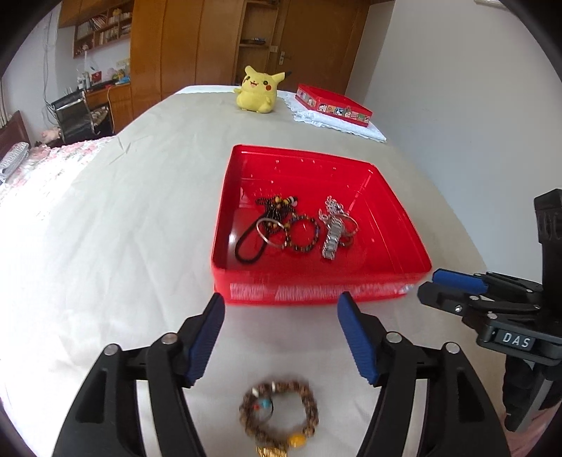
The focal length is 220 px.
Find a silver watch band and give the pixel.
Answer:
(332, 236)

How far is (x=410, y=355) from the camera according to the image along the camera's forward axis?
62 millimetres

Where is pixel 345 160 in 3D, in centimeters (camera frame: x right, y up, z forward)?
(11.1, 13.8, 34.6)

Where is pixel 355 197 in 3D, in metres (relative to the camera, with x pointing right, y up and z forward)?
(0.143, 0.081, 0.389)

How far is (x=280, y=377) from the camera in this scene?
0.178 m

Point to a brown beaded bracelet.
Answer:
(279, 413)

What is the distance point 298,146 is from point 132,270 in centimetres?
43.9

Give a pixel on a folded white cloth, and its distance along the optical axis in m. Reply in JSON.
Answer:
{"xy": [351, 128], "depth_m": 0.642}

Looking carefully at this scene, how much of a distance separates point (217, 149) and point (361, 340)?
44.6cm

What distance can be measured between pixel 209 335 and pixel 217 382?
0.391 ft

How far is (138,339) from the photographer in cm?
16.9

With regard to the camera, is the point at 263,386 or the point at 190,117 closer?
the point at 263,386

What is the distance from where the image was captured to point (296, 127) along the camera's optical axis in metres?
0.579

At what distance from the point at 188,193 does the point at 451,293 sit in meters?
0.356

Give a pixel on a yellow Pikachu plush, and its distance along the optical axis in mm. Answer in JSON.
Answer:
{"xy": [258, 90], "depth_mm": 541}

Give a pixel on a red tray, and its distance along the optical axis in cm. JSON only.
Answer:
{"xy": [316, 292], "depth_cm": 20.8}

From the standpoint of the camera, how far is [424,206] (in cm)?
44.4

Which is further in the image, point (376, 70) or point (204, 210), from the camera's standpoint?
point (376, 70)

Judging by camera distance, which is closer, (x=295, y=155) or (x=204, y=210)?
(x=204, y=210)

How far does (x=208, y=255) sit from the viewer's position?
0.254 m

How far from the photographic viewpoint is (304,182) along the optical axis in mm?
375

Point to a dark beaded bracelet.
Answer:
(303, 236)

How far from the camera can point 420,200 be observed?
459 mm
